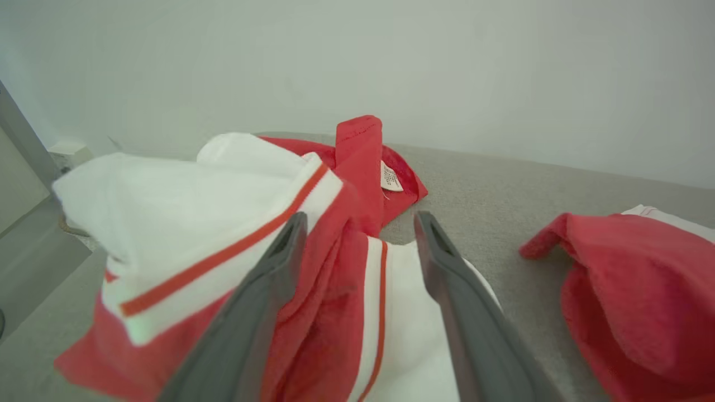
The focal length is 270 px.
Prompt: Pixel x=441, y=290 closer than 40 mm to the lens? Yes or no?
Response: No.

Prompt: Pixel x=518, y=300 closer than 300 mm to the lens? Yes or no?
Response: Yes.

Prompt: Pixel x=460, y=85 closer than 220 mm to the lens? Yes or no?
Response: No.

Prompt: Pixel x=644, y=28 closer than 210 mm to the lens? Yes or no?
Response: No.

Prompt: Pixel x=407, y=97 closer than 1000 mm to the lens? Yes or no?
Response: Yes.

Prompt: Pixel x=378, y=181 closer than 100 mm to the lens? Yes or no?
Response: No.

